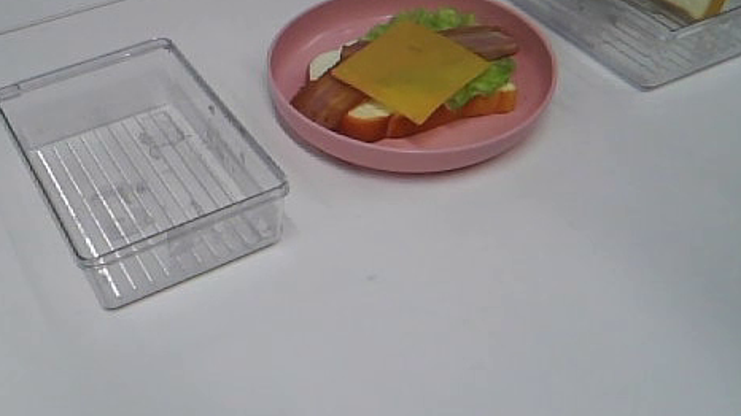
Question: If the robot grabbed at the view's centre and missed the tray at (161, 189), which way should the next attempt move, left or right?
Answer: left

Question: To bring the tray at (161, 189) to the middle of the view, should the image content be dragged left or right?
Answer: right

